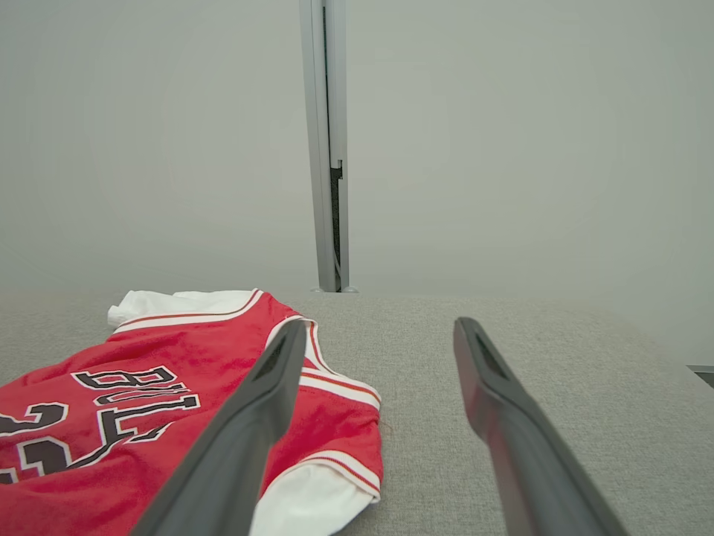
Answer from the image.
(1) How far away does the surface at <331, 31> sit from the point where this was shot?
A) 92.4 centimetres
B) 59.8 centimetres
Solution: B) 59.8 centimetres
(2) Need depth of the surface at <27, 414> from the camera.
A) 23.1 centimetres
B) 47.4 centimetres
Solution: A) 23.1 centimetres
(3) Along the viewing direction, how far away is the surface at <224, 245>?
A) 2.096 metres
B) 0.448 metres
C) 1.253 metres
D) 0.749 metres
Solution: D) 0.749 metres
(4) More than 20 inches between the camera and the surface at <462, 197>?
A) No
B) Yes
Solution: B) Yes
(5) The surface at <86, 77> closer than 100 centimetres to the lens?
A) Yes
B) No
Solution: A) Yes
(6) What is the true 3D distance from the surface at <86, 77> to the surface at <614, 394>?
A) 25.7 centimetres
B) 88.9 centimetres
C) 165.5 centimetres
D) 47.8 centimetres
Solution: B) 88.9 centimetres
